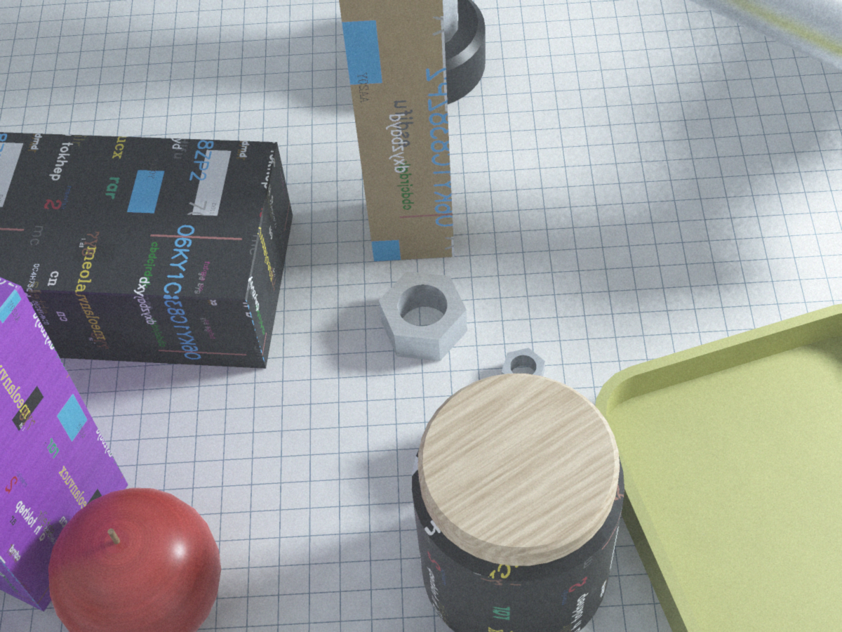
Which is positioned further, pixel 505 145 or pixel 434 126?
pixel 505 145

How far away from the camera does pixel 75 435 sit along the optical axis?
0.561 meters

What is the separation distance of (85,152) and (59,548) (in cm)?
21.3

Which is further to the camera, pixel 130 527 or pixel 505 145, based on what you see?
pixel 505 145

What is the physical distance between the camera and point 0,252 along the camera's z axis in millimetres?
628

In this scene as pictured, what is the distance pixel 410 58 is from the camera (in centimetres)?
56.5

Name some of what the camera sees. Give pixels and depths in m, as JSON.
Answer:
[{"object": "jar", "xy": [517, 506], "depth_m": 0.490}]

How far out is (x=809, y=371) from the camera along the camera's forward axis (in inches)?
25.15

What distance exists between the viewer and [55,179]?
65.1 centimetres

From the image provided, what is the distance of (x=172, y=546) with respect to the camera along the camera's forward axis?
54.1cm

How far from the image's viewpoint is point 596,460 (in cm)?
49.9

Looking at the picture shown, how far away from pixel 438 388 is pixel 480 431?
0.140 meters

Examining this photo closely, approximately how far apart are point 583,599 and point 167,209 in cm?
27.4

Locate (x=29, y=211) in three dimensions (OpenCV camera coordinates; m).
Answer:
(-0.192, -0.051, 0.641)

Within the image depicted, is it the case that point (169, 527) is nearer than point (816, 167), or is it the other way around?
point (169, 527)

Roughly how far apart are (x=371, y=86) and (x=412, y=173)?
64 millimetres

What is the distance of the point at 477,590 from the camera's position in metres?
0.513

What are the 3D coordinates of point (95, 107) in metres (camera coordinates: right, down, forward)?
(-0.190, -0.121, 0.761)
